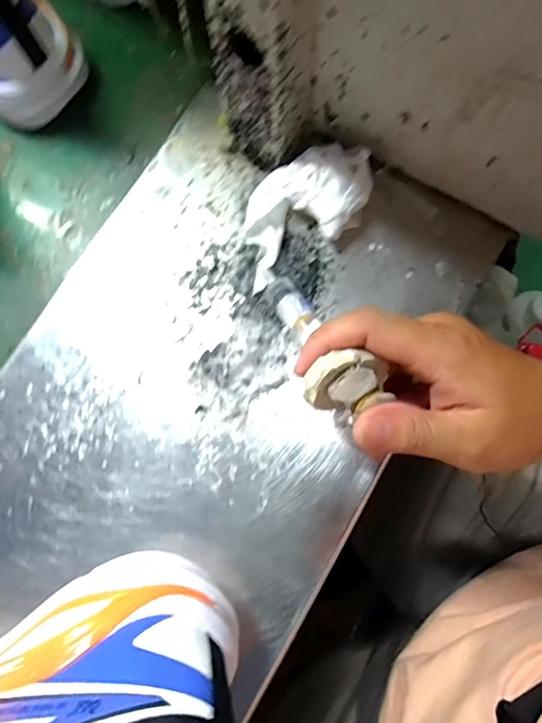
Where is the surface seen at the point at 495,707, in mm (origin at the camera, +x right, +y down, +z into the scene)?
(135, 208, 301)

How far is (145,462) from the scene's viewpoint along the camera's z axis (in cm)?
30.3

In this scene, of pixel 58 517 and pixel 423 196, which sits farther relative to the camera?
pixel 423 196

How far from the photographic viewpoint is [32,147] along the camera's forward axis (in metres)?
0.378

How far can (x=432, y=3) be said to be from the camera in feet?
0.728

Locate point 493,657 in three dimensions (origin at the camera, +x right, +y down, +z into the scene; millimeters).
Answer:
(146, 195, 329)

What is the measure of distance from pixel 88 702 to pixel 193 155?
31.3cm

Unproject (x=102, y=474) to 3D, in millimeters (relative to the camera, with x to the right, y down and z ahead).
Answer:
(-101, 68, 302)

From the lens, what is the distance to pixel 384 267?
1.072 ft

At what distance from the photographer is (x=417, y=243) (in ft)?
1.083

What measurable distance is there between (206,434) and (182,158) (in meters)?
0.190

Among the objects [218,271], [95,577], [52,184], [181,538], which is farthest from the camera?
[52,184]

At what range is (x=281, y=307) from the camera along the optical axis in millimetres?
271

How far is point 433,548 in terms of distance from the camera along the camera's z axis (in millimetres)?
447

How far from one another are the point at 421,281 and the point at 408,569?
283 mm

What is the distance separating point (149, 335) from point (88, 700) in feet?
0.636

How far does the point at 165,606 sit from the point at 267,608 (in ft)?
0.261

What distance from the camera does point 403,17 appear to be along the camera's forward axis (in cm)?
23.4

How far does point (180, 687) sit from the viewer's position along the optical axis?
19.6 centimetres

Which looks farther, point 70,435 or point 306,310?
point 70,435

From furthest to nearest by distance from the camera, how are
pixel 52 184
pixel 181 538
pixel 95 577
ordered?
pixel 52 184 → pixel 181 538 → pixel 95 577

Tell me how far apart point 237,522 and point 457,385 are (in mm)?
151

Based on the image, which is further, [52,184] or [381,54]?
[52,184]
